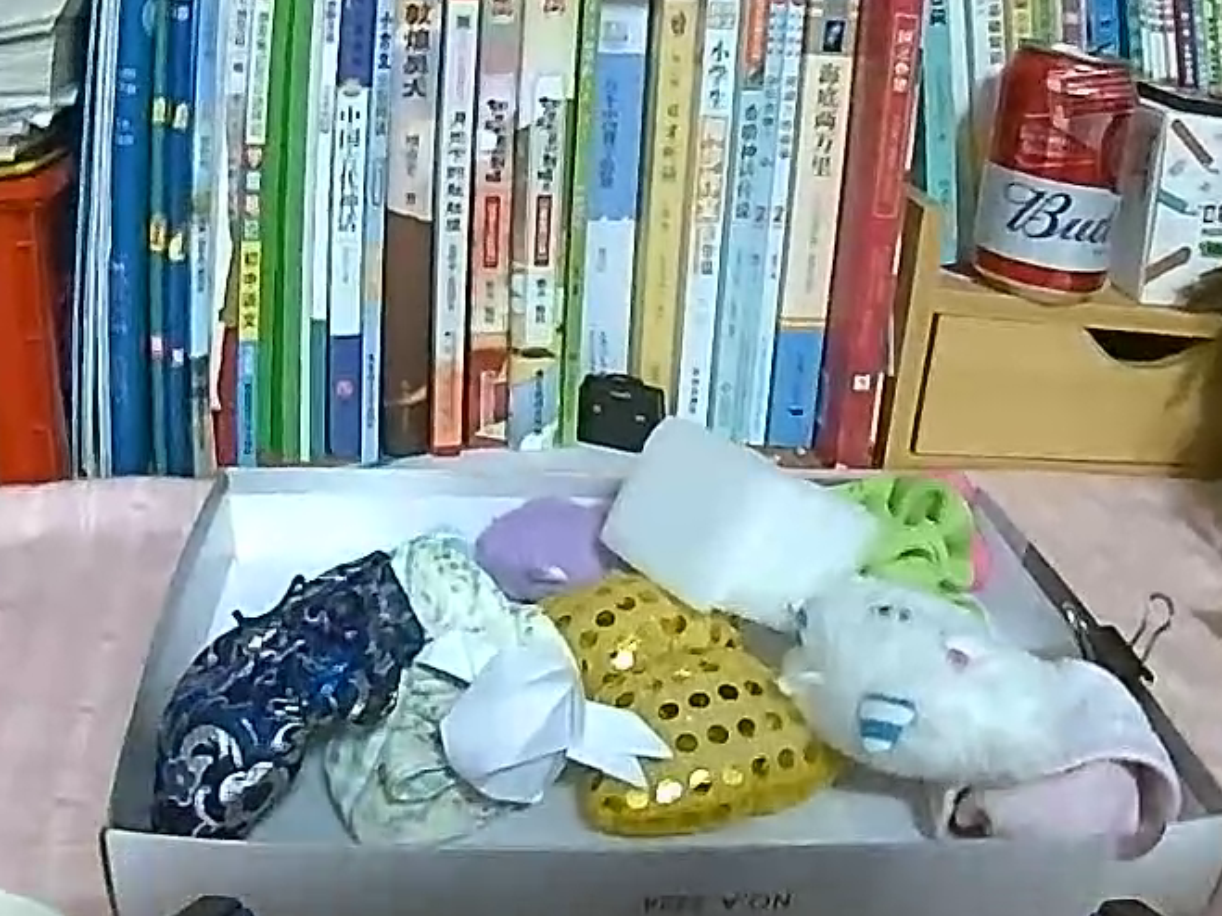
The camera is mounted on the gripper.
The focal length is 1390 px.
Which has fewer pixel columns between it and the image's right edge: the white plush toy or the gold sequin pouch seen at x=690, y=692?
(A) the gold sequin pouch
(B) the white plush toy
(B) the white plush toy
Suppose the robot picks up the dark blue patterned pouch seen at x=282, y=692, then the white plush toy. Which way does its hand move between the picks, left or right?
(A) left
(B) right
(B) right
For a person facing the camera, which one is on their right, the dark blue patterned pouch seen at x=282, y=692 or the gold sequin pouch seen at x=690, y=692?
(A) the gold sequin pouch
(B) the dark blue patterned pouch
(B) the dark blue patterned pouch
